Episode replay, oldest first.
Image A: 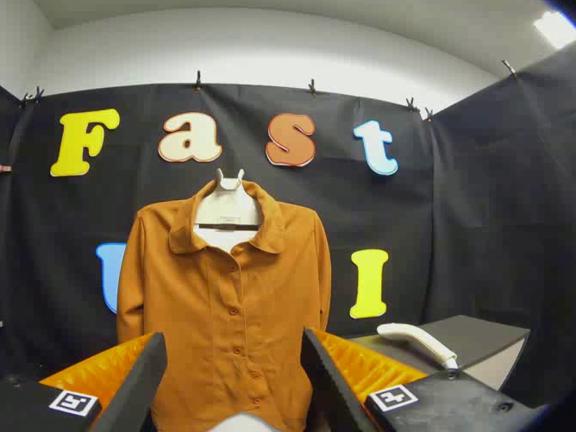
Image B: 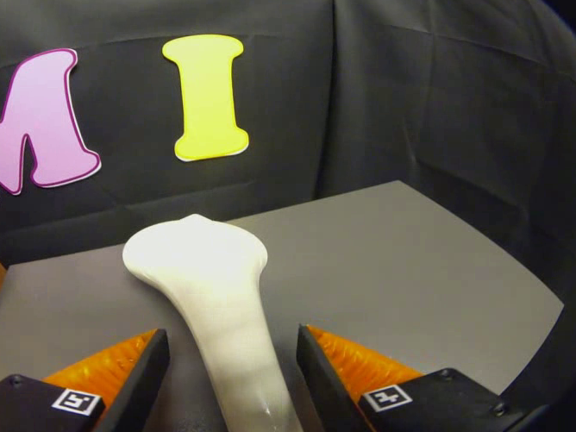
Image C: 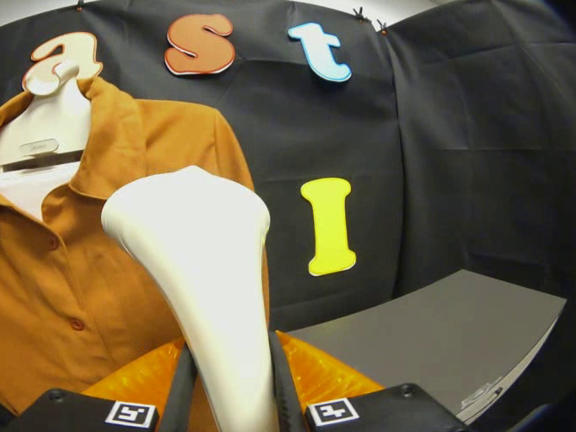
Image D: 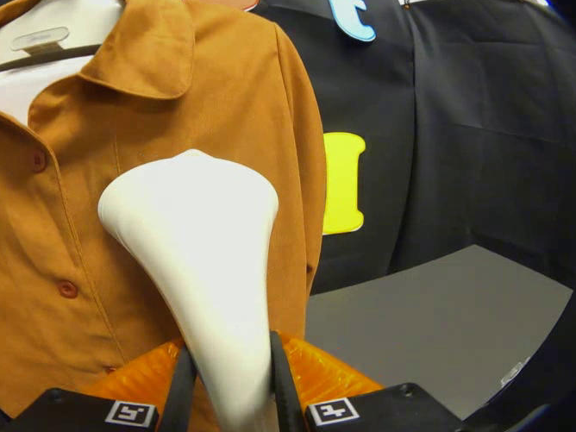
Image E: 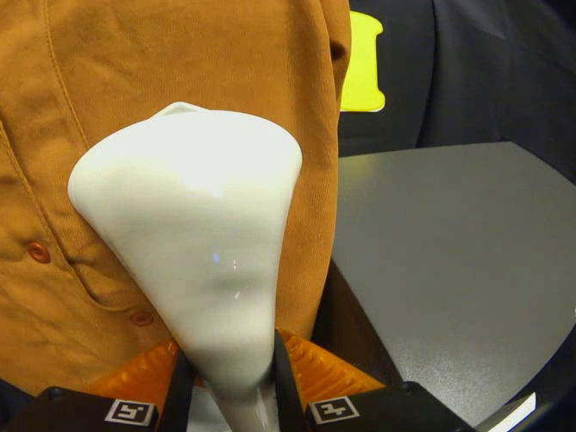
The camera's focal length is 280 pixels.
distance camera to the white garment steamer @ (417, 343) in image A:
0.580 m
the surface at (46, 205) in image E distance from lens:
0.094 m
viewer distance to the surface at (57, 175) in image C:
0.197 m
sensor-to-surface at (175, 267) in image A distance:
0.490 m
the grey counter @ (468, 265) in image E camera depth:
0.182 m
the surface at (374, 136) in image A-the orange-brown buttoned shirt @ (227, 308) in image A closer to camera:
the orange-brown buttoned shirt @ (227, 308) in image A
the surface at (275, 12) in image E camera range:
0.098 m
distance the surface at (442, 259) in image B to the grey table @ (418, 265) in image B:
0.032 m
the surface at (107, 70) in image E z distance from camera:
0.085 m
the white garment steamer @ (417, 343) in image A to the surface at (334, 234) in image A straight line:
0.584 m
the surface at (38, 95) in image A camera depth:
0.712 m
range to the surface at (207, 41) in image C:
0.636 m
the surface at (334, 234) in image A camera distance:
1.077 m
